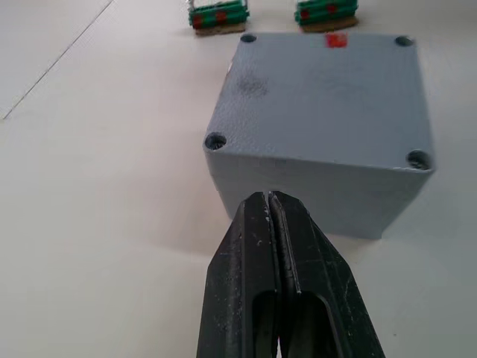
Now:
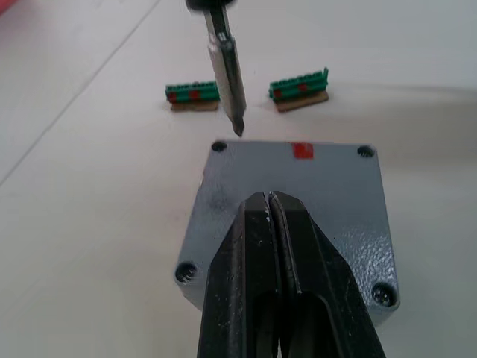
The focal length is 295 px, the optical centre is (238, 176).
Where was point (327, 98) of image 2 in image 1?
[356, 23]
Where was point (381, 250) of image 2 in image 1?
[417, 125]
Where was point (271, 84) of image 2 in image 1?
[298, 5]
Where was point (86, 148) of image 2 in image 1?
[111, 69]
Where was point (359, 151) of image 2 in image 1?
[397, 40]
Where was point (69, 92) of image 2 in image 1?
[91, 18]
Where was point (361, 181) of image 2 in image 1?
[396, 67]
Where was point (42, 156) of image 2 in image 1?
[67, 78]
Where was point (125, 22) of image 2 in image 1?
out of view
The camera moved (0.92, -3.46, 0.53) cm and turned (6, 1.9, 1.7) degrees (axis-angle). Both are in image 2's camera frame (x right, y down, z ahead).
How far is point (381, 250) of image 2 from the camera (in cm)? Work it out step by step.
Match in image 1: (417, 125)
Lens distortion: small
Without the rotation = (417, 125) rotated by (-6, -1.9, -1.7) degrees = (401, 152)
Shift in y = 152 - 250 = -98 px
Pixels from centre = 152 - 176 = -24 px
Depth = (focal length * move down - pixels from centre * move ahead) / shift = (295 * (-3.46) - (-24) * 0.53) / (-98) = (-1020.7 - (-12.72)) / (-98) = -1007.98 / (-98) = 10.3 cm
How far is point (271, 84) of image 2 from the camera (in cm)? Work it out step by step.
Match in image 1: (298, 5)
Lens distortion: small
Without the rotation = (298, 5) rotated by (-6, -1.9, -1.7) degrees = (281, 43)
Shift in y = 43 - 84 = -41 px
Pixels from centre = 43 - 176 = -133 px
Depth = (focal length * move down - pixels from centre * move ahead) / shift = (295 * (-3.46) - (-133) * 0.53) / (-41) = (-1020.7 - (-70.49)) / (-41) = -950.21 / (-41) = 23.2 cm
